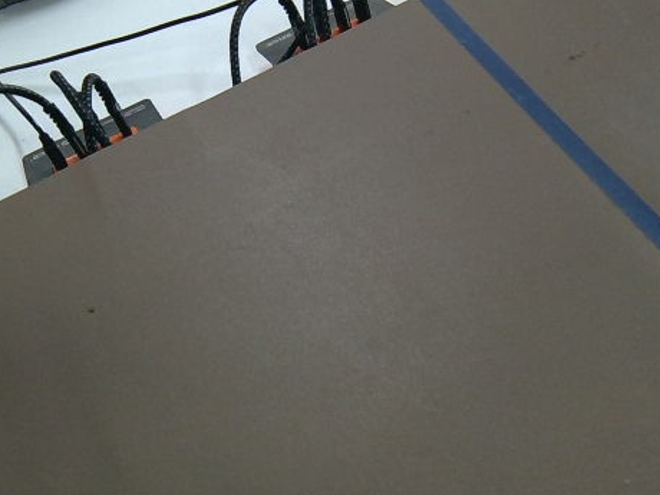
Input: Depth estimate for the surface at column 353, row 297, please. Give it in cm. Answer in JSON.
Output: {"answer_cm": 27.1}
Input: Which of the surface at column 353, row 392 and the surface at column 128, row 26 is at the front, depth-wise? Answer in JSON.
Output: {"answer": "surface at column 353, row 392"}
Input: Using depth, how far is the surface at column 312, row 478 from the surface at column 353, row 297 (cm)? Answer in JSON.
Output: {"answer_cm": 7.4}
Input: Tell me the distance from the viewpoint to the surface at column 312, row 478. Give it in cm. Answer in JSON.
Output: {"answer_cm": 23.5}
